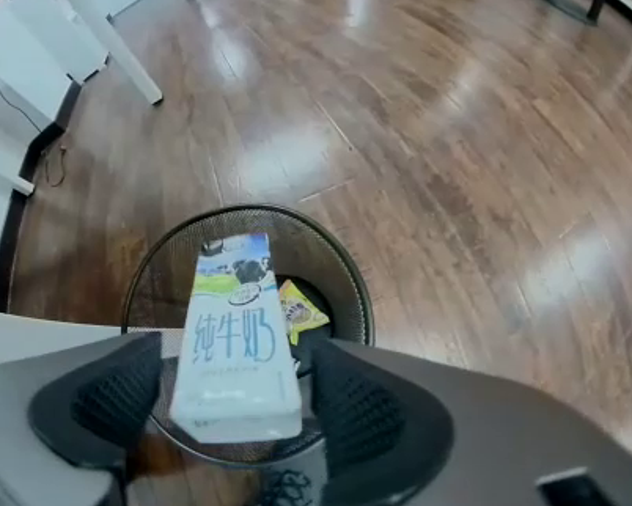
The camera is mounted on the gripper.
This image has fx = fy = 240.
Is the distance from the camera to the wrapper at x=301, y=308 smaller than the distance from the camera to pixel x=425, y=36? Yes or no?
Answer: Yes.
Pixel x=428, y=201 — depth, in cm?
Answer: 48.5 centimeters.
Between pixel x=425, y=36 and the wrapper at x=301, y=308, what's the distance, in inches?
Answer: 38.0 inches.
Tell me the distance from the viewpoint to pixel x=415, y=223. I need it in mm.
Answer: 474 millimeters.
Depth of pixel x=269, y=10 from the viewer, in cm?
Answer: 79.9 centimeters.
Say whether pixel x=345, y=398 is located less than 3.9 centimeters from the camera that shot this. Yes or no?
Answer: No.
